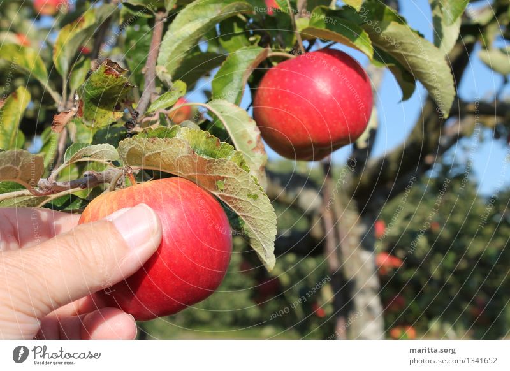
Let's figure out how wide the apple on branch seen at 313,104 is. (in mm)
68

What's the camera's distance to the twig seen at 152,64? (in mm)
438

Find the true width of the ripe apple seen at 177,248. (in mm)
74

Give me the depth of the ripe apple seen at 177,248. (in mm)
383

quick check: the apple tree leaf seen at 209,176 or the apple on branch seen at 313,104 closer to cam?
apple tree leaf

